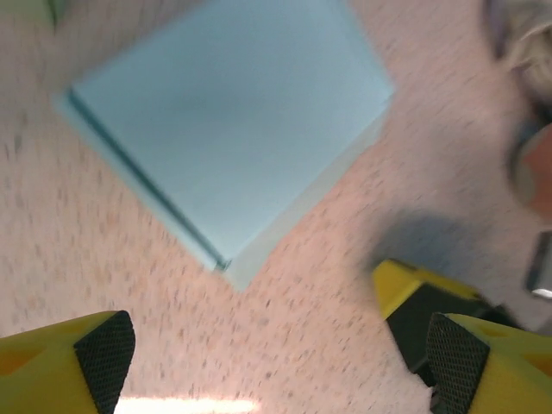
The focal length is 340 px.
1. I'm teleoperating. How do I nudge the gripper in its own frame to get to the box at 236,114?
Left 2.2 cm, up 3.8 cm, forward 10.0 cm
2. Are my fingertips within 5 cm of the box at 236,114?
No
